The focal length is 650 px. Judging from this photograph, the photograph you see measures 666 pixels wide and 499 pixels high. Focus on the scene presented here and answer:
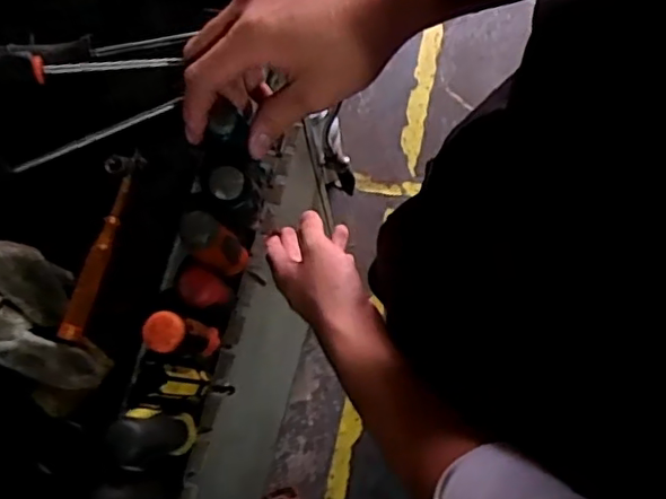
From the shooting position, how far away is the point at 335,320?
45.8 cm

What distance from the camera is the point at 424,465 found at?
362 mm

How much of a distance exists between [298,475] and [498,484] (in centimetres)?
104.2

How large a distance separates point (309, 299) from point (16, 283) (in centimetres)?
19.8

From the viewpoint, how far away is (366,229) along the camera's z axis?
1.425 metres

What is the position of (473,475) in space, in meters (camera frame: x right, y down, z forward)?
(0.075, 0.121, 0.347)

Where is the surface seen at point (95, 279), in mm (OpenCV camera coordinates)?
(-150, 19, 410)

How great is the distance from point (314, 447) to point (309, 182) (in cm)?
66.8

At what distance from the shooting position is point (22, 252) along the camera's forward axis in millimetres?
403

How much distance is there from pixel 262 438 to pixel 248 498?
4.43 inches

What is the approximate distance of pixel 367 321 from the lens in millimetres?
460

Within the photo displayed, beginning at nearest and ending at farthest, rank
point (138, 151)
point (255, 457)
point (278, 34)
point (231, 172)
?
point (278, 34) < point (231, 172) < point (138, 151) < point (255, 457)

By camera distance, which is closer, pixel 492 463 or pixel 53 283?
pixel 492 463

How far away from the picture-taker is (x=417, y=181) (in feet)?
4.749

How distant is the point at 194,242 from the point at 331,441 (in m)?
1.037

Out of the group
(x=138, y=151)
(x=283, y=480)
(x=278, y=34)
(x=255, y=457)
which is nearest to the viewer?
(x=278, y=34)

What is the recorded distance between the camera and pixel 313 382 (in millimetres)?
1357

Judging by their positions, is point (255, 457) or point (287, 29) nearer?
point (287, 29)

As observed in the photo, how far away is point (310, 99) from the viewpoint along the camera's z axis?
14.68 inches

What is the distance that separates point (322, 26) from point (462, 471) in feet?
0.821

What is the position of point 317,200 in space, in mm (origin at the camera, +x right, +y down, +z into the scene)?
(-21, -67, 885)

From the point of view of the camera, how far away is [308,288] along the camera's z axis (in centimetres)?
48.7

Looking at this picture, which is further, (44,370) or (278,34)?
(44,370)
